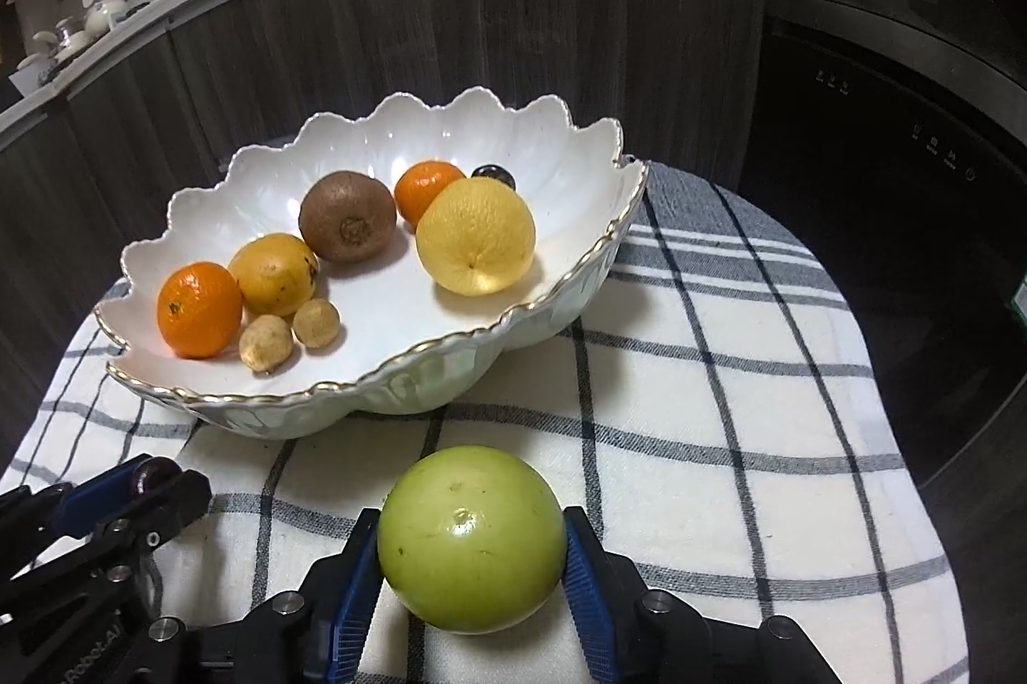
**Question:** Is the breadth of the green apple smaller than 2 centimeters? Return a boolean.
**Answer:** False

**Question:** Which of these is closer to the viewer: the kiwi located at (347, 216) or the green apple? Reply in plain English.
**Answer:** Comparing the kiwi located at (347, 216) and the green apple, the smaller distance from the camera belongs to the green apple.

